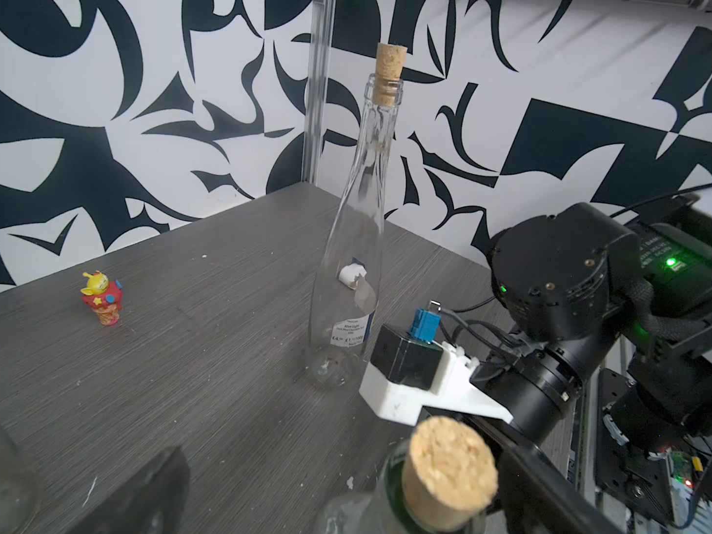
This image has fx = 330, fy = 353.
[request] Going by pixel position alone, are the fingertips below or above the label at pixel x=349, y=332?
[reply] The fingertips appear below the label at pixel x=349, y=332 in the image.
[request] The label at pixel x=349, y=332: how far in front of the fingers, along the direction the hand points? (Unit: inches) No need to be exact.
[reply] That'd be 9 in.
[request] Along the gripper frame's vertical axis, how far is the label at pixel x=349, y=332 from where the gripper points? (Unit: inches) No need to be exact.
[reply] It's 4 in down in the gripper's frame.
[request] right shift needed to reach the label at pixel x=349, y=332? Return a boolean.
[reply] true
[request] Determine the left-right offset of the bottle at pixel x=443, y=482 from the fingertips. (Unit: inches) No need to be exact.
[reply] Estimate: 1 in to the right.
